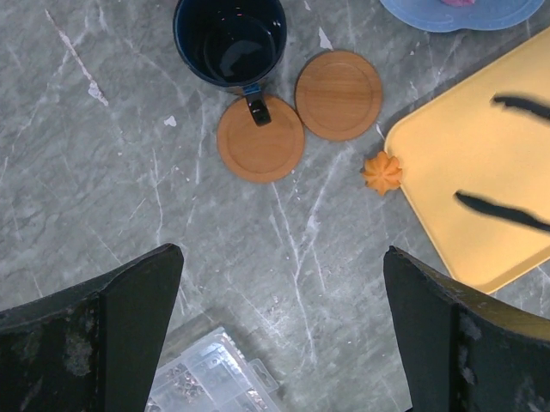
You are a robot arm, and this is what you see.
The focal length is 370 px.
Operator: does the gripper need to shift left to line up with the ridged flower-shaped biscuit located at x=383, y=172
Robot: No.
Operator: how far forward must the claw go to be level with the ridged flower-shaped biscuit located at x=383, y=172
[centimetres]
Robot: 18.8 centimetres.
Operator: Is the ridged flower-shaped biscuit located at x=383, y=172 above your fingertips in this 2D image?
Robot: Yes.
